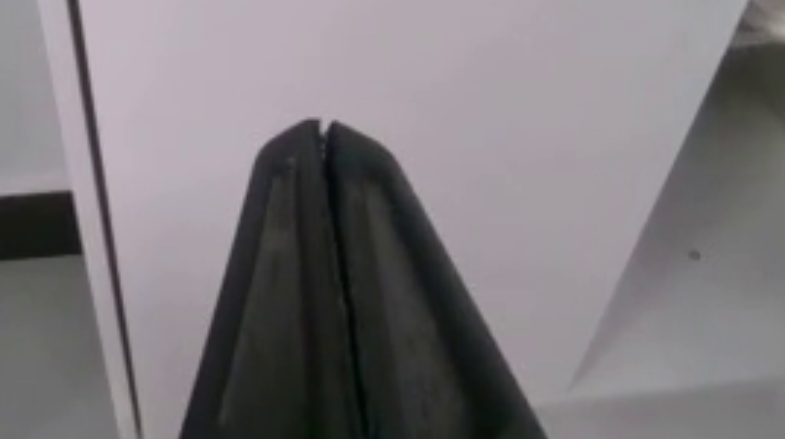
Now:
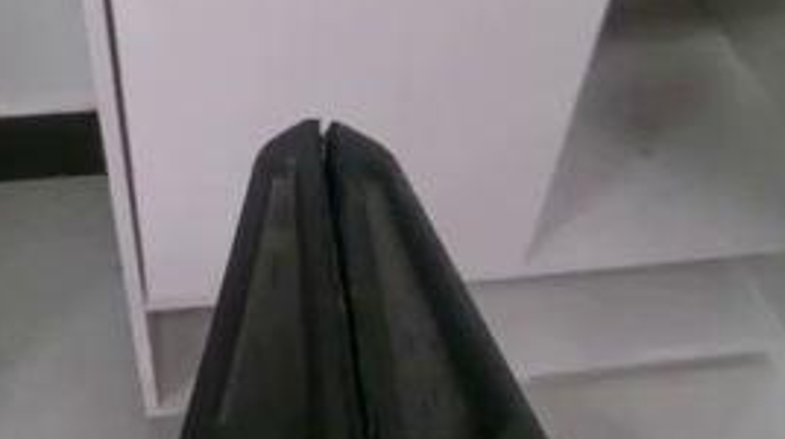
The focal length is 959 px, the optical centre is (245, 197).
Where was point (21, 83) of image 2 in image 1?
[3, 160]
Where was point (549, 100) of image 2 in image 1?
[607, 239]
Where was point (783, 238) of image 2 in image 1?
out of view
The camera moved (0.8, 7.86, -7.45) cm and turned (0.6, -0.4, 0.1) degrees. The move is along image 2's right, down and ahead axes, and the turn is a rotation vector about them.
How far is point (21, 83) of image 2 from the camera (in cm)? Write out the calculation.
Same point in image 1: (3, 160)
Lens distortion: small
Corrected for the turn = (3, 160) rotated by (-0.6, 0.4, -0.1) degrees = (10, 171)
Parallax in y = 171 - 83 = 88 px
Pixels from centre = 171 - 197 = -26 px
Depth = (focal length · move down - pixels from centre · move ahead) / parallax = (959 · 7.86 - (-26) · (-7.45)) / 88 = (7537.74 - 193.7) / 88 = 7344.04 / 88 = 83.5 cm
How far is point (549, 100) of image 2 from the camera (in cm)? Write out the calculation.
Same point in image 1: (607, 239)
Lens distortion: small
Corrected for the turn = (607, 239) rotated by (-0.6, 0.4, -0.1) degrees = (615, 249)
Parallax in y = 249 - 100 = 149 px
Pixels from centre = 249 - 197 = 52 px
Depth = (focal length · move down - pixels from centre · move ahead) / parallax = (959 · 7.86 - 52 · (-7.45)) / 149 = (7537.74 - (-387.4)) / 149 = 7925.14 / 149 = 53.2 cm
